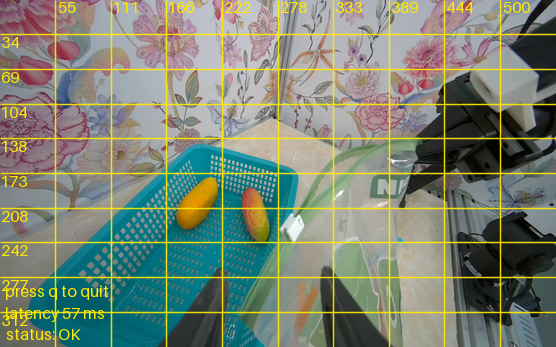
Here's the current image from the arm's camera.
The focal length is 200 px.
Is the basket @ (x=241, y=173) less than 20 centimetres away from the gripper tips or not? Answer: No
